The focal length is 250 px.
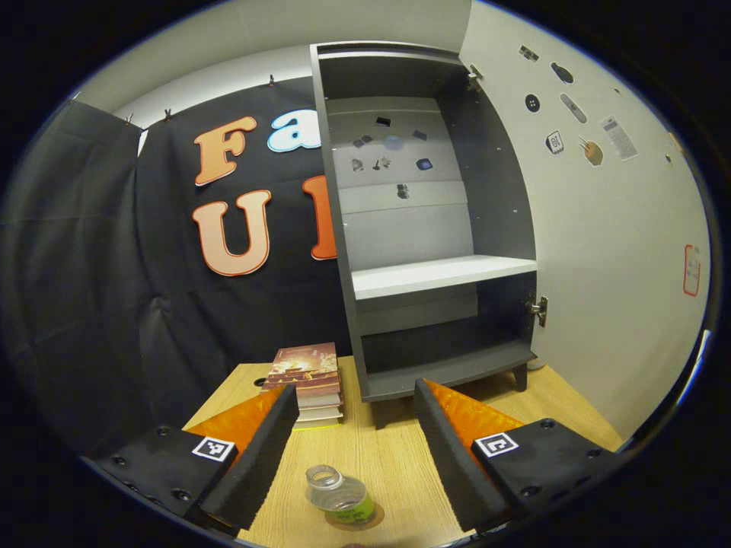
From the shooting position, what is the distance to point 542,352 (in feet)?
1.132

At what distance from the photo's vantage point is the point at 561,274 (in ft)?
1.005

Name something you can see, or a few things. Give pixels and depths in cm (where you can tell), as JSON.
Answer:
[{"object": "wooden table", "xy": [399, 457], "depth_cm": 31.8}, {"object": "grey cabinet", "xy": [426, 228], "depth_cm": 62.8}, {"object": "white cabinet door", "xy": [612, 251]}, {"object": "round coaster", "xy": [375, 520]}, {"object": "bottle", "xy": [338, 496]}]

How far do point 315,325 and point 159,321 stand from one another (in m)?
0.629

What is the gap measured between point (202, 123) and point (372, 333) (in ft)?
3.695

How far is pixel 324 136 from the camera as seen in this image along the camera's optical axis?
0.314 m

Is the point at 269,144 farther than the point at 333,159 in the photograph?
Yes

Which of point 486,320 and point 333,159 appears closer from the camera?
point 333,159

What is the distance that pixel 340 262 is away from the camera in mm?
347

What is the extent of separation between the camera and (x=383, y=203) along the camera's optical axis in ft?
2.000

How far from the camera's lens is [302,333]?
0.799 meters

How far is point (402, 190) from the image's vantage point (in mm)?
606

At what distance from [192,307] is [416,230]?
865mm

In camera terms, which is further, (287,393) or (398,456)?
(398,456)

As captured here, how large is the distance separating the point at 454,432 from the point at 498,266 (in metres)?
0.377

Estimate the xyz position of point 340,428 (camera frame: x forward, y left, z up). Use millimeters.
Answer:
(423, 48, -378)

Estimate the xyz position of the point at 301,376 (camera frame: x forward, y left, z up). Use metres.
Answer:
(0.480, 0.138, -0.257)

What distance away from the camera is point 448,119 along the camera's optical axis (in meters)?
0.576
